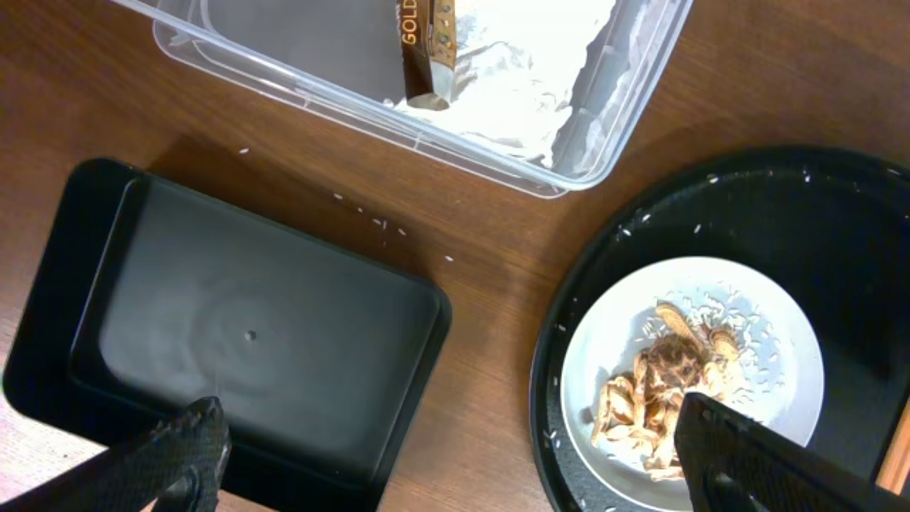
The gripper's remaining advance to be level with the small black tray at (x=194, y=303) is 22.5 cm.
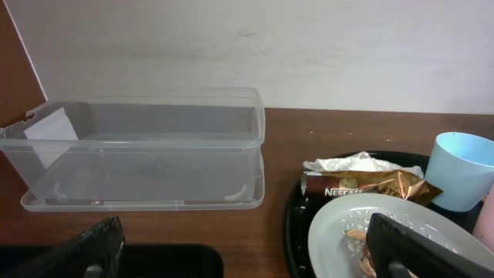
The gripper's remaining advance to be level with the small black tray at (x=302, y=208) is 18.3 cm.
